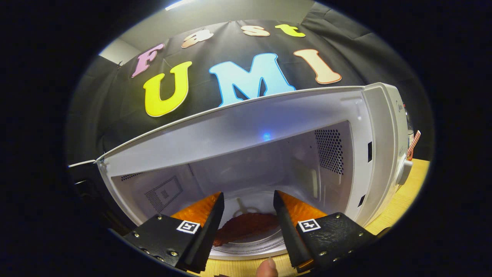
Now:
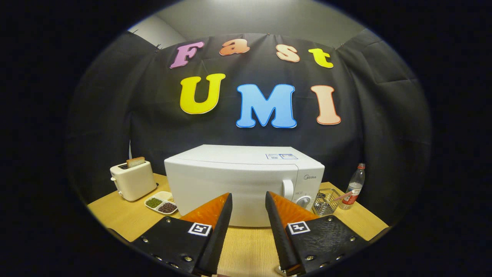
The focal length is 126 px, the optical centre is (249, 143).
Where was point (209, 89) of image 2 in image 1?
[175, 81]
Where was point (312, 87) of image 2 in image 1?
[295, 53]
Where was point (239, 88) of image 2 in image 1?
[211, 70]
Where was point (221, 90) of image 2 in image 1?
[190, 77]
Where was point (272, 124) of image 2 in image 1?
[266, 96]
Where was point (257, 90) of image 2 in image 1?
[234, 65]
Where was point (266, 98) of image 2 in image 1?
[248, 70]
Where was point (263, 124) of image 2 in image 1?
[254, 98]
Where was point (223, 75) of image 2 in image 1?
[189, 62]
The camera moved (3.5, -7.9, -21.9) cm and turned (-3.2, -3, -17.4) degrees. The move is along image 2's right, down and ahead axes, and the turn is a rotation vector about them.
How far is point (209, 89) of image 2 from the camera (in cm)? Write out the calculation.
Match in image 1: (175, 81)
Lens distortion: too large to triangulate
Estimated depth ~ 67.2 cm
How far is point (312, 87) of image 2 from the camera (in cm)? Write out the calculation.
Match in image 1: (295, 53)
Lens distortion: too large to triangulate
Estimated depth ~ 63.5 cm
